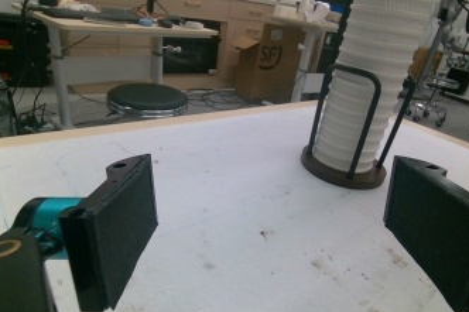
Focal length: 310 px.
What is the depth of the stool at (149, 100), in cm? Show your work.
Real size: about 30.0 cm
Opposite edges: (106, 100), (187, 100)
Apparent size = 187 - 106 = 81 px
Depth = focal length * real size / apparent size = 310 * 30.0 / 81 = 114.8 cm
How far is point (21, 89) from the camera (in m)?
2.253
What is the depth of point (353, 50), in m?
0.317
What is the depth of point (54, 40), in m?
1.449
